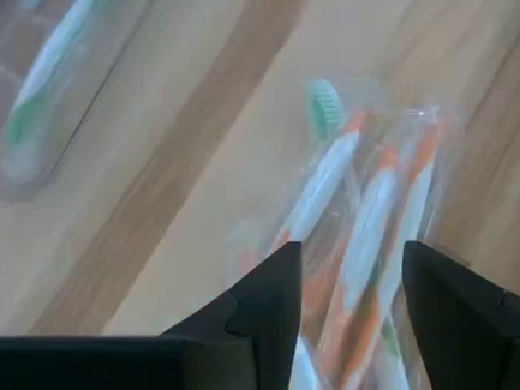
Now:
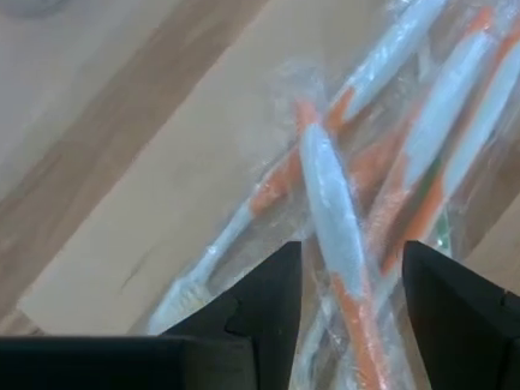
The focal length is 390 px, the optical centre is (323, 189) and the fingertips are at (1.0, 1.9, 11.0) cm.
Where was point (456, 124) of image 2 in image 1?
[383, 246]
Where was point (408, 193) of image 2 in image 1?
[351, 315]
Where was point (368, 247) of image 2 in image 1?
[320, 372]
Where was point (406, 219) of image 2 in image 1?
[353, 336]
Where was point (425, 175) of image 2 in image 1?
[363, 296]
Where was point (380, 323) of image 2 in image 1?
out of view
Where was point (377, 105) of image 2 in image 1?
[312, 243]
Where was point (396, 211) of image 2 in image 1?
[344, 331]
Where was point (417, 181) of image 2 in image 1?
[356, 303]
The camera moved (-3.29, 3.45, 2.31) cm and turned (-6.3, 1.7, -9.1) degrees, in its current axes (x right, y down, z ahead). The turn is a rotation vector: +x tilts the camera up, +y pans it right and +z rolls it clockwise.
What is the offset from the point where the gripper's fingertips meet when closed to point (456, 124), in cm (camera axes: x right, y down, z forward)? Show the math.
In image 1: (383, 246)
Lens distortion: small
Without the rotation = (383, 246) rotated by (6.3, -1.7, 9.1) degrees = (364, 210)
Parallax in x = 364 - 456 = -92 px
Pixels from centre = 364 - 323 = 41 px
Depth = (focal length * move right - pixels from centre * move ahead) / parallax = (390 * (-3.29) - 41 * 2.31) / (-92) = (-1283.1 - 94.71) / (-92) = -1377.81 / (-92) = 15.0 cm
Right of the camera = (x - centre x) * depth / focal length = (456 - 323) * 15.0 / 390 = 5.1 cm
Down from the camera = (y - centre y) * depth / focal length = (124 - 189) * 15.0 / 390 = -2.5 cm
From the fingertips = (right, down, depth) - fingertips = (5.1, -2.5, 15.0) - (1.0, 1.9, 11.0) = (4.1, -4.4, 4.0) cm
Would closing now pinch that exact spot? no
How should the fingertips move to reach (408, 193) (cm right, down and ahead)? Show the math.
In image 1: (351, 315)
Lens distortion: small
Without the rotation = (351, 315) rotated by (6.3, -1.7, 9.1) degrees = (322, 271)
Parallax in x = 322 - 408 = -86 px
Pixels from centre = 322 - 323 = -1 px
Depth = (focal length * move right - pixels from centre * move ahead) / parallax = (390 * (-3.29) - (-1) * 2.31) / (-86) = (-1283.1 - (-2.31)) / (-86) = -1280.79 / (-86) = 14.9 cm
Right of the camera = (x - centre x) * depth / focal length = (408 - 323) * 14.9 / 390 = 3.2 cm
Down from the camera = (y - centre y) * depth / focal length = (193 - 189) * 14.9 / 390 = 0.2 cm
From the fingertips = (right, down, depth) - fingertips = (3.2, 0.2, 14.9) - (1.0, 1.9, 11.0) = (2.2, -1.7, 3.9) cm
Would closing now pinch that exact spot? no
